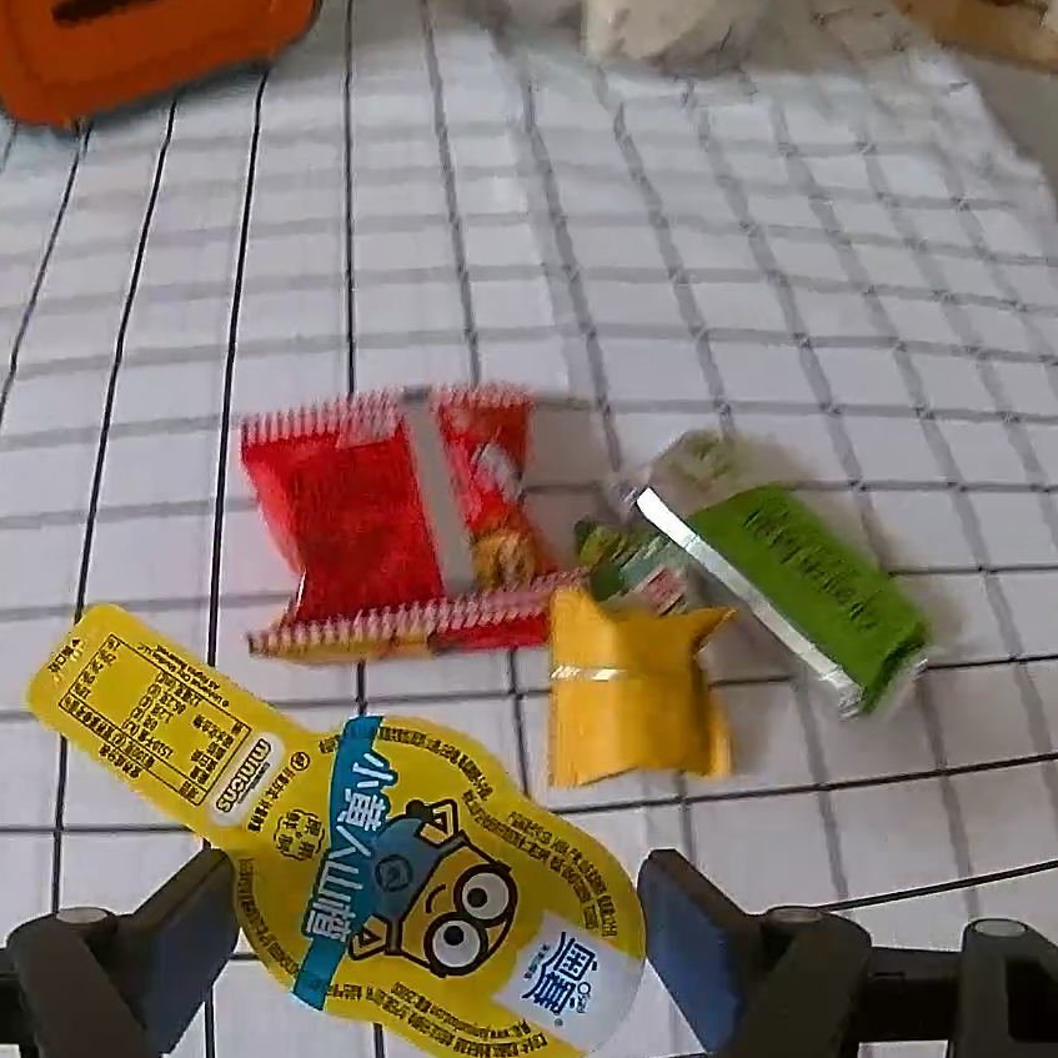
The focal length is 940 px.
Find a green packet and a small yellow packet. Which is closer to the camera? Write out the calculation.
Green packet: at (708, 491), depth ≈ 29.9 cm
Small yellow packet: at (402, 886), depth ≈ 14.5 cm
Compare the depths: 14.5 < 29.9
Closer to the camera: small yellow packet
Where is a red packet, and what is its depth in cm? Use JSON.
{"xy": [389, 497], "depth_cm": 28.0}
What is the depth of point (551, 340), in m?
0.35
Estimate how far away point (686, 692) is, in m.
0.26
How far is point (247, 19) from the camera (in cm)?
40.4
